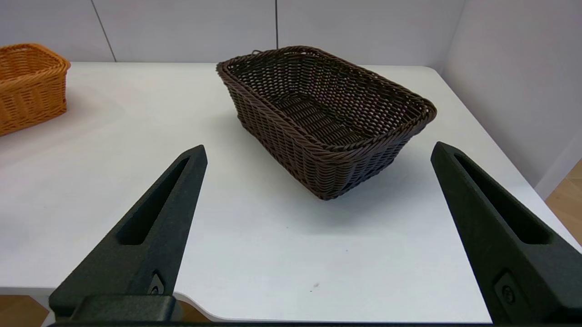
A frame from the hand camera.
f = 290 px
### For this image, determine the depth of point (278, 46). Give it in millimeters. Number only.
717

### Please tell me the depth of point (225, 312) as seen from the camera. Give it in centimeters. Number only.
26.0

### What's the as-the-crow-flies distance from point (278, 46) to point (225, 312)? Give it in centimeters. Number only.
62.3

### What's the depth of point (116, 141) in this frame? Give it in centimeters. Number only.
47.2

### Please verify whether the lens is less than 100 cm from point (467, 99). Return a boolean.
True

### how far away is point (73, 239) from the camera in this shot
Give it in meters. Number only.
0.321

